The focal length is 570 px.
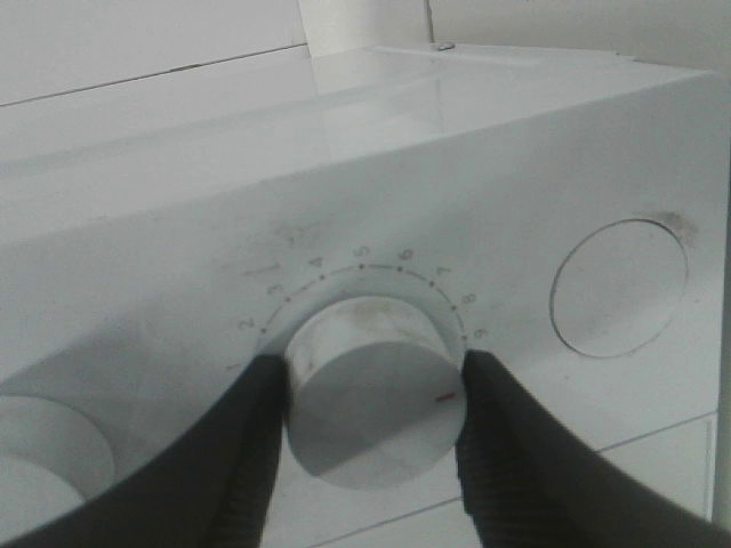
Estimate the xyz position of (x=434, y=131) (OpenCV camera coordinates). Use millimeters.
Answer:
(14, -25, 118)

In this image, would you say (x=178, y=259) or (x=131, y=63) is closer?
(x=178, y=259)

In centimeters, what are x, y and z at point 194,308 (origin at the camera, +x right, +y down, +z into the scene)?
(-3.4, 1.1, 11.3)

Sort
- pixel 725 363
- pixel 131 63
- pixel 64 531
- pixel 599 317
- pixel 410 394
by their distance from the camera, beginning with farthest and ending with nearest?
pixel 131 63 > pixel 725 363 > pixel 599 317 > pixel 410 394 > pixel 64 531

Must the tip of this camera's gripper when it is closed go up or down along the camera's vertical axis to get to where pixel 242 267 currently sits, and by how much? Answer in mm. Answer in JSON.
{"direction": "up", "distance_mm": 28}

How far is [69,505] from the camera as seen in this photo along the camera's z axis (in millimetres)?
104

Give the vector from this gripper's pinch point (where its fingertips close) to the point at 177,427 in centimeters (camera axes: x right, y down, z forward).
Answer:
(-4.0, 0.6, 0.1)

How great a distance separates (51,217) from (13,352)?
26mm

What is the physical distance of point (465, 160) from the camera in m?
0.115

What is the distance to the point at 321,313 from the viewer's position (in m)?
0.118

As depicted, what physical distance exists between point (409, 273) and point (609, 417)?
7.1 centimetres

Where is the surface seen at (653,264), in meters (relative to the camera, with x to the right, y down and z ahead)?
(0.067, 0.003, 0.134)

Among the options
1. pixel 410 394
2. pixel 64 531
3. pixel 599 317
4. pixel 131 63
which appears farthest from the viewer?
pixel 131 63

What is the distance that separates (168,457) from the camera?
7.9cm

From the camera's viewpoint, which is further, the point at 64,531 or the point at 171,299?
the point at 171,299

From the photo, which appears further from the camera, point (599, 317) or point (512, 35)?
point (512, 35)

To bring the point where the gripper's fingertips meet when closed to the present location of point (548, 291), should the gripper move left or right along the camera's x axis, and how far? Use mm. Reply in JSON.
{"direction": "right", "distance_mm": 41}

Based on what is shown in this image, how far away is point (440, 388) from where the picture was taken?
11.0cm

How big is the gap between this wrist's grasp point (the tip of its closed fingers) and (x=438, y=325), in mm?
22

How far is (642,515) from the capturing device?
6.7 centimetres

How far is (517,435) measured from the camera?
0.087 metres

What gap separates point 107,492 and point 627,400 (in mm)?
125

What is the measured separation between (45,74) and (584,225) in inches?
31.64

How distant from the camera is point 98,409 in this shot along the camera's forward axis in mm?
116

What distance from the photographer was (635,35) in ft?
0.577

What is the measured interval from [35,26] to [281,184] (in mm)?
784

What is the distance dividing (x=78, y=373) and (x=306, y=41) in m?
0.807
